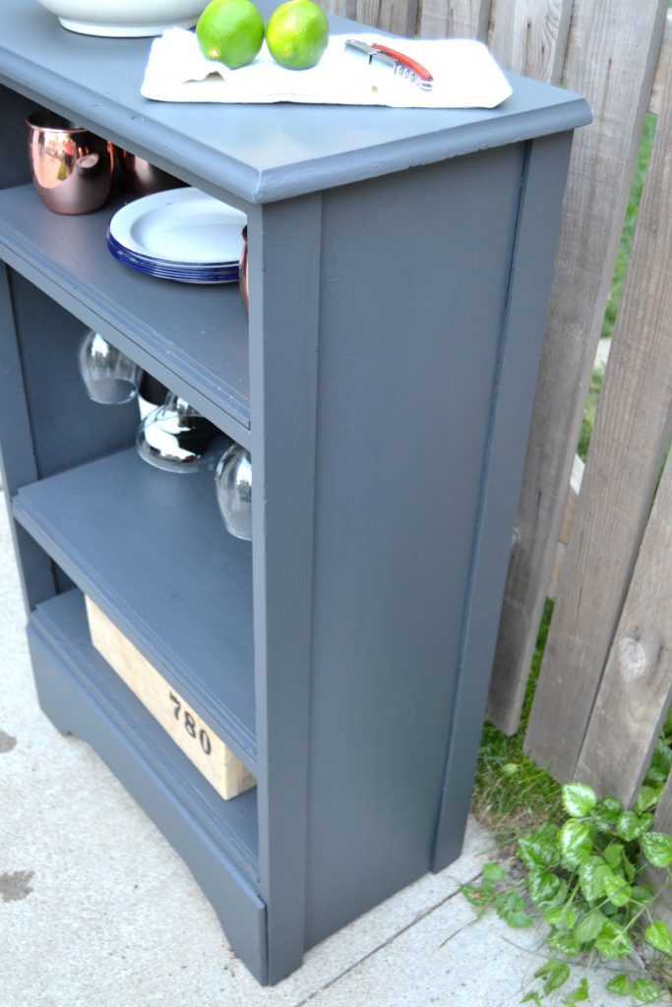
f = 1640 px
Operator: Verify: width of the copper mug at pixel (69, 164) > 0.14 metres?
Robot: no
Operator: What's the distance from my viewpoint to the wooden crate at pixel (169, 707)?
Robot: About 1.89 metres from the camera.
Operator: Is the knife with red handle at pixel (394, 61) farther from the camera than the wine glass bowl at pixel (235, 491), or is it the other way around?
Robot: The wine glass bowl lies farther out.
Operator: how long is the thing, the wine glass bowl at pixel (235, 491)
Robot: Looks like 0.10 metres.
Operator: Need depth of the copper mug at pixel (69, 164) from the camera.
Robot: It's 1.70 metres away.
